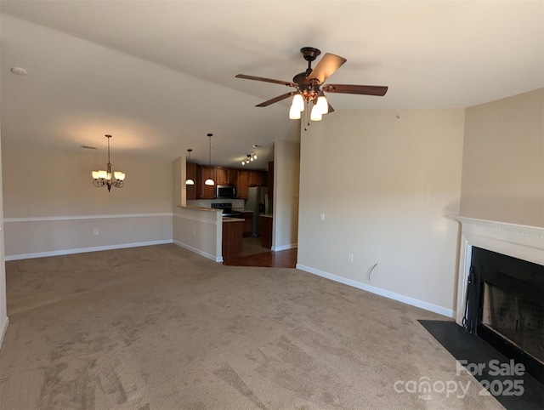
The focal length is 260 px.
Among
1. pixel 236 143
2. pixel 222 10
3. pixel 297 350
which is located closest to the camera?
pixel 222 10

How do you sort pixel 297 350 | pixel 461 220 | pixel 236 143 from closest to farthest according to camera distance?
pixel 297 350
pixel 461 220
pixel 236 143

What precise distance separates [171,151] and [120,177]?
4.83 feet

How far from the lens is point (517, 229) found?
7.50 ft

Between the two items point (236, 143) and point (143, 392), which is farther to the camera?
point (236, 143)

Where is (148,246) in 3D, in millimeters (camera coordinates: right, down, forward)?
(-3284, 1095, 6809)

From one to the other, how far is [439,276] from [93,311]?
4.26m

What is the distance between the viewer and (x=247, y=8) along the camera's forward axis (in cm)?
179

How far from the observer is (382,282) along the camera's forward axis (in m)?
3.70

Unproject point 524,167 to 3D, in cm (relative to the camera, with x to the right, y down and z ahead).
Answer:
(242, -35, 246)

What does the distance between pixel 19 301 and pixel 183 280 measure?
203 cm

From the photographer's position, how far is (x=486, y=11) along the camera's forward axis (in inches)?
61.6

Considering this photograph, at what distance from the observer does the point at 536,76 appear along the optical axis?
219cm

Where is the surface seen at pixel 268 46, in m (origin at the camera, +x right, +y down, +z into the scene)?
(-0.03, -1.40, 2.27)

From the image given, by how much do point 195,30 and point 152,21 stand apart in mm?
329

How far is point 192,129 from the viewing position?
16.9 ft

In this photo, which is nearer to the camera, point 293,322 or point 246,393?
point 246,393

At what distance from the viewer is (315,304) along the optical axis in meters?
3.38

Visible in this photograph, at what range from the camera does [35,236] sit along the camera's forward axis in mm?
5531

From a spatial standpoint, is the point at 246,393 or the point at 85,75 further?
the point at 85,75

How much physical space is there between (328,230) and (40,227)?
20.1ft

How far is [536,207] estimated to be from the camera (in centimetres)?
236

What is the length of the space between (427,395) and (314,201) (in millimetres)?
3062
